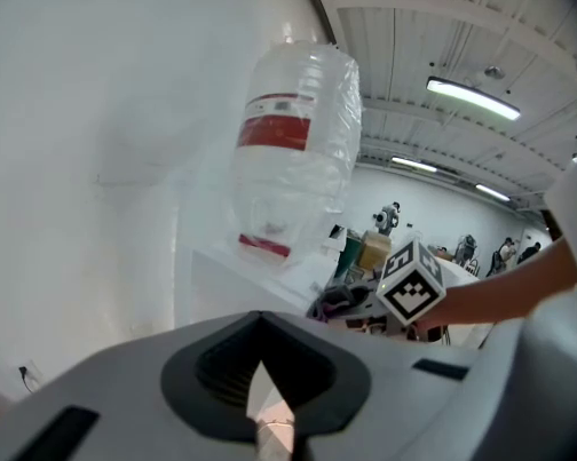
For this image, determine the depth of the bottle @ <295, 151>. Answer: 26.1 cm
For this image, determine the depth of the surface at <184, 152>. Answer: 47.0 cm
For this image, determine the depth of the surface at <371, 246>. Answer: 309.7 cm
For this image, determine the depth of the surface at <250, 308>. Answer: 28.3 cm
For this image, determine the depth of the surface at <418, 159>. Answer: 364.7 cm
For this image, determine the depth of the surface at <158, 270>. Answer: 49.3 cm
